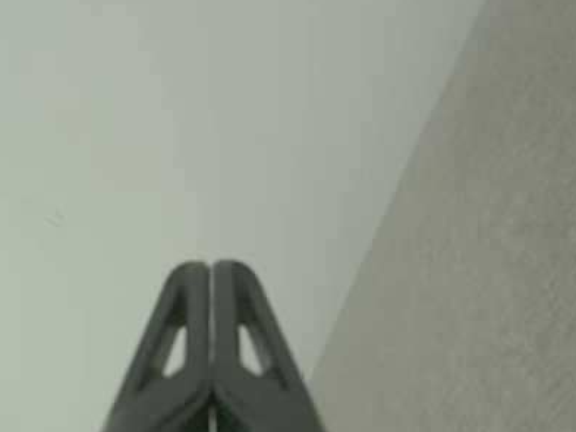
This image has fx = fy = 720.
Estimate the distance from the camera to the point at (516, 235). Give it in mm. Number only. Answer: 302
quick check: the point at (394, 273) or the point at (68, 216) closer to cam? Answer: point at (394, 273)
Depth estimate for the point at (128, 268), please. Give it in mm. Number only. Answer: 754
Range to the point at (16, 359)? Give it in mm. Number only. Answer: 820
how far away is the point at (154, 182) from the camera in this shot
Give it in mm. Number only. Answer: 698
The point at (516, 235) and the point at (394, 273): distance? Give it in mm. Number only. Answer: 129
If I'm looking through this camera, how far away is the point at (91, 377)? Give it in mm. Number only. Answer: 841
